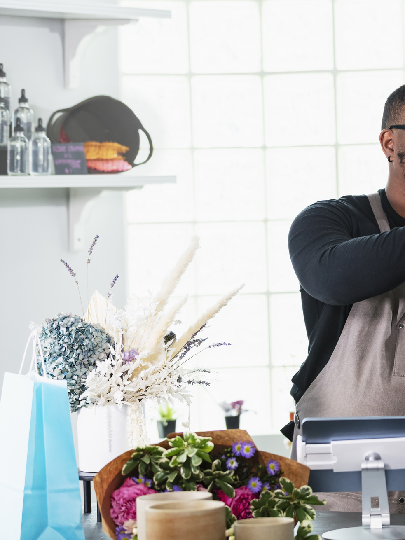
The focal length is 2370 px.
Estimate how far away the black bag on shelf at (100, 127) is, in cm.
447.9
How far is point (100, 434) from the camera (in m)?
3.837
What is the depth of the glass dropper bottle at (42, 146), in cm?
438.9
